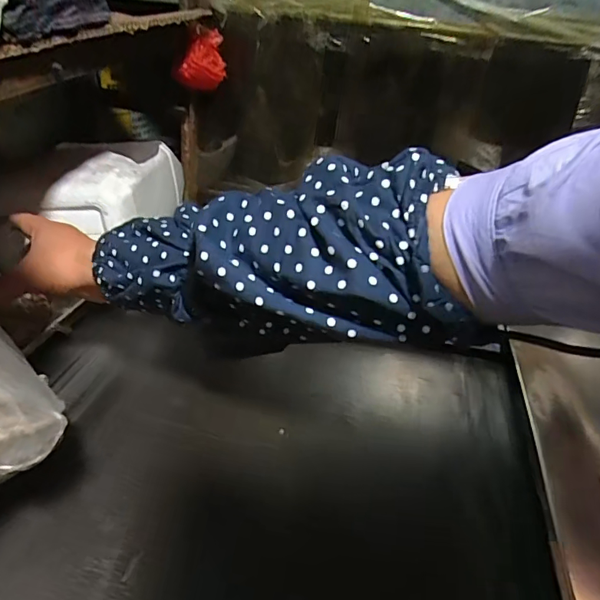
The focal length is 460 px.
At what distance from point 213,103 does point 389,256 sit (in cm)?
50.0

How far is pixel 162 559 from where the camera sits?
1.050 ft

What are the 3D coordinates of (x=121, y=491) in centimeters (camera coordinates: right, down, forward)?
(-13.9, 15.0, 35.5)

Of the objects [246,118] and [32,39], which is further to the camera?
[246,118]

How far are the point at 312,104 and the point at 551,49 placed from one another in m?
0.307

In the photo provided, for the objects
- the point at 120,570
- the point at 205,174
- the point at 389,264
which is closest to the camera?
the point at 389,264

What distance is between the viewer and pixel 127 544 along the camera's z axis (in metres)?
0.325

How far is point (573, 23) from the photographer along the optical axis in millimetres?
546

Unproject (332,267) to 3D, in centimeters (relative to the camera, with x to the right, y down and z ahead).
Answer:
(1.8, -1.8, 25.4)

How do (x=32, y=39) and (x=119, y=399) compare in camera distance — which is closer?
(x=32, y=39)

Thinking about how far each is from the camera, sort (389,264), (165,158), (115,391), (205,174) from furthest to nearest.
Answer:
1. (205,174)
2. (165,158)
3. (115,391)
4. (389,264)

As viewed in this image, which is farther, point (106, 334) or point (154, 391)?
point (106, 334)

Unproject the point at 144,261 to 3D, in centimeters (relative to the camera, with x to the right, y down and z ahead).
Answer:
(-11.2, -2.7, 33.0)

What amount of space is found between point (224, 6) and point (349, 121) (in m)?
0.230

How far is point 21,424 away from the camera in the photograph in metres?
0.245

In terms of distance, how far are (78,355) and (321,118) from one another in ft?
1.539

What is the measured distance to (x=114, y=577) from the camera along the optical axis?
308 mm

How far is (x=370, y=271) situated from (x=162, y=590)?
25.4cm

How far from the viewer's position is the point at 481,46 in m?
0.581

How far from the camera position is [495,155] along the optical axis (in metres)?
0.864

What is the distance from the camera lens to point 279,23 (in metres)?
0.573

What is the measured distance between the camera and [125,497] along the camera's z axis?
353 mm

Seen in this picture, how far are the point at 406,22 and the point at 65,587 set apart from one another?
0.667 m
